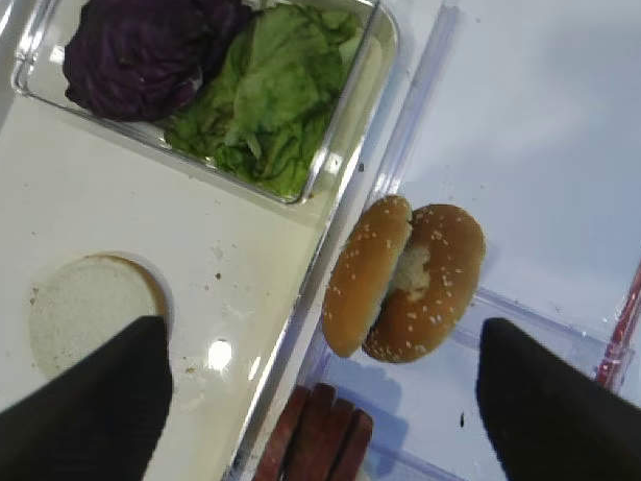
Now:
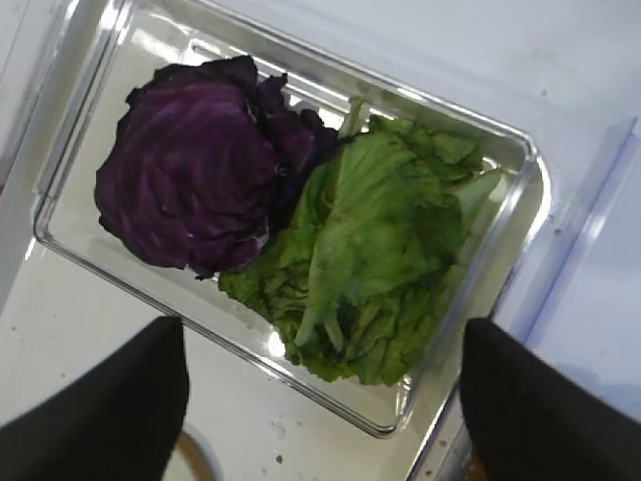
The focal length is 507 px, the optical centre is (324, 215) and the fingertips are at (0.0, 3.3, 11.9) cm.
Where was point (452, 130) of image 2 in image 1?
[334, 8]
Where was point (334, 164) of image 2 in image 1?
[250, 32]
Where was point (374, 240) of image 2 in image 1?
[281, 83]
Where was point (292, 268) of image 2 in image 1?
[221, 108]
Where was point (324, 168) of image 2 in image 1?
[243, 35]
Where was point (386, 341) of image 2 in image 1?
[294, 161]
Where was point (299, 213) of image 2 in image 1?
[225, 68]
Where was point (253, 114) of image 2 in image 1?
out of view
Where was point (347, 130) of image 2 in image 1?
[258, 8]
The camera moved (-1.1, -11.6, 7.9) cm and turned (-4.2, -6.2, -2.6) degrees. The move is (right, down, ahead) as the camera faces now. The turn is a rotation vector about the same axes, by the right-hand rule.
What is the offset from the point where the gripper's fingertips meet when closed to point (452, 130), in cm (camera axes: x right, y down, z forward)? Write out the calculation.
Same point in image 1: (334, 8)
Lens distortion: small
Without the rotation = (334, 8) rotated by (4.2, 6.2, 2.6) degrees = (401, -37)
Parallax in y = -37 - 130 = -167 px
Pixels from centre = -37 - 215 = -252 px
Depth = (focal length × move down - pixels from centre × move ahead) / parallax = (507 × (-11.6) - (-252) × 7.9) / (-167) = (-5881.2 - (-1990.8)) / (-167) = -3890.4 / (-167) = 23.3 cm
Right of the camera = (x - centre x) × depth / focal length = (452 - 324) × 23.3 / 507 = 5.9 cm
Down from the camera = (y - centre y) × depth / focal length = (130 - 215) × 23.3 / 507 = -3.9 cm
From the fingertips = (right, down, depth) - fingertips = (5.9, -3.9, 23.3) - (0.0, 3.3, 11.9) = (5.9, -7.2, 11.4) cm
Between the fingers? no
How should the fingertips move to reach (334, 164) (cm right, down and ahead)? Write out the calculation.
Same point in image 1: (250, 32)
Lens distortion: small
Without the rotation = (250, 32) rotated by (4.2, 6.2, 2.6) degrees = (313, -11)
Parallax in y = -11 - 164 = -175 px
Pixels from centre = -11 - 215 = -226 px
Depth = (focal length × move down - pixels from centre × move ahead) / parallax = (507 × (-11.6) - (-226) × 7.9) / (-175) = (-5881.2 - (-1785.4)) / (-175) = -4095.8 / (-175) = 23.4 cm
Right of the camera = (x - centre x) × depth / focal length = (334 - 324) × 23.4 / 507 = 0.5 cm
Down from the camera = (y - centre y) × depth / focal length = (164 - 215) × 23.4 / 507 = -2.4 cm
From the fingertips = (right, down, depth) - fingertips = (0.5, -2.4, 23.4) - (0.0, 3.3, 11.9) = (0.5, -5.7, 11.5) cm
Between the fingers? no
